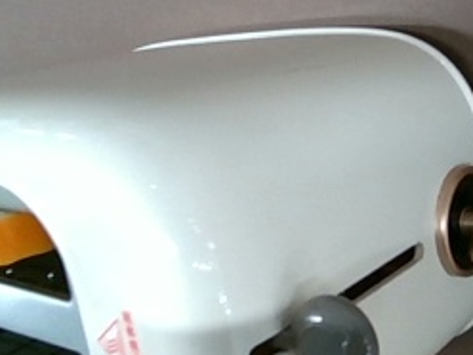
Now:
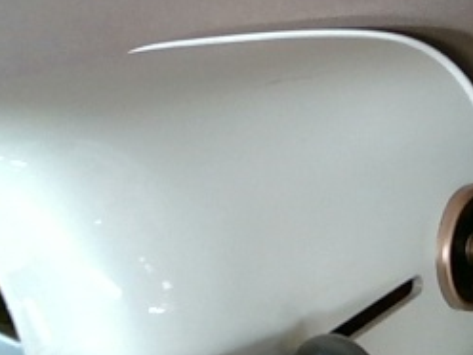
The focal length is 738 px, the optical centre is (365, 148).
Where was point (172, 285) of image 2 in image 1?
[216, 245]
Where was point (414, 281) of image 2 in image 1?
[416, 248]
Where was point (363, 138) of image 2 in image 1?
[372, 120]
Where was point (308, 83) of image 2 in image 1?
[320, 72]
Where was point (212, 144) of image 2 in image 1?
[246, 122]
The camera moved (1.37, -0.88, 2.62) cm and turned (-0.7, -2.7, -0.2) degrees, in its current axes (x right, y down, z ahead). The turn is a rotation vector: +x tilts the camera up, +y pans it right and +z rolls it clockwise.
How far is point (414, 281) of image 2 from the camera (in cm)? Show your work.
Same point in image 1: (416, 248)
Lens distortion: small
With the camera's turn undone = (416, 248) rotated by (0.7, 2.7, 0.2) degrees = (451, 239)
Disparity in y = 239 - 281 = -42 px
Pixels from centre = 239 - 148 = 91 px
Depth = (focal length · move down - pixels from centre · move ahead) / disparity = (738 · (-0.88) - 91 · 2.62) / (-42) = (-649.44 - 238.42) / (-42) = -887.86 / (-42) = 21.1 cm
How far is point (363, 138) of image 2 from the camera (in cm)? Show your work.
Same point in image 1: (372, 120)
Lens distortion: small
With the camera's turn undone = (372, 120) rotated by (0.7, 2.7, 0.2) degrees = (407, 111)
Disparity in x = 407 - 363 = 44 px
Pixels from centre = 407 - 365 = 42 px
Depth = (focal length · move right - pixels from centre · move ahead) / disparity = (738 · 1.37 - 42 · 2.62) / 44 = (1011.06 - 110.04) / 44 = 901.02 / 44 = 20.5 cm
